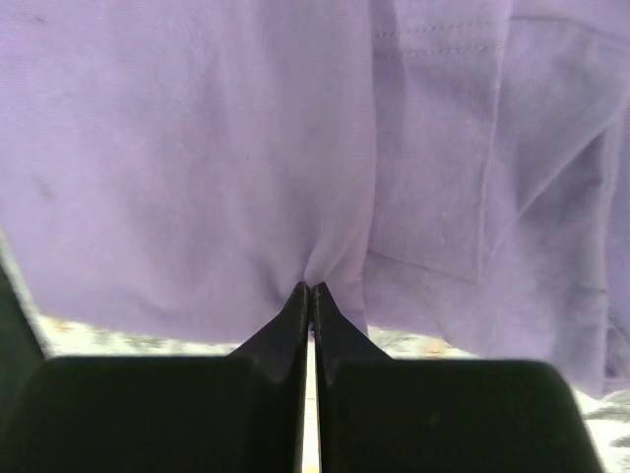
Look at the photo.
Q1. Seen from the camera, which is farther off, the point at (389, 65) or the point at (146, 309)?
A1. point at (146, 309)

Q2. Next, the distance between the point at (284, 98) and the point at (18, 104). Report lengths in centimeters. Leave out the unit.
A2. 12.5

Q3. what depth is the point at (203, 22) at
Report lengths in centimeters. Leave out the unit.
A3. 13.3

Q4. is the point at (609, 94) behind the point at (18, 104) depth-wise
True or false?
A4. false

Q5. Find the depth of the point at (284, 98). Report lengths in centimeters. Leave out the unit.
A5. 13.7

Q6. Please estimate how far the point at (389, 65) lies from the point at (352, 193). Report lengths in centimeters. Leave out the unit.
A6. 4.5

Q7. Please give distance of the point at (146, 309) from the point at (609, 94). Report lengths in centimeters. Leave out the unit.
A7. 21.6

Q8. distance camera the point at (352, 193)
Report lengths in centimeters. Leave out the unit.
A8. 14.4

